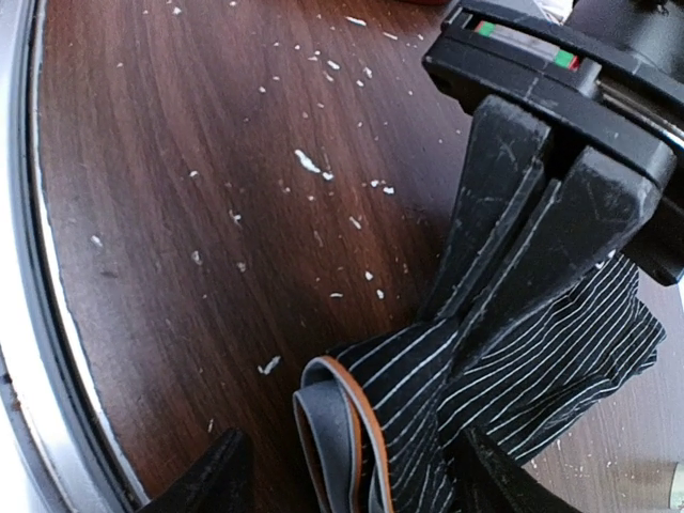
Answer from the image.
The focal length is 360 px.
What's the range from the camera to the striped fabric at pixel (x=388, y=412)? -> 7.2 cm.
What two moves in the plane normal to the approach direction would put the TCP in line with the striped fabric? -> Right 0.7 cm / up 2.8 cm.
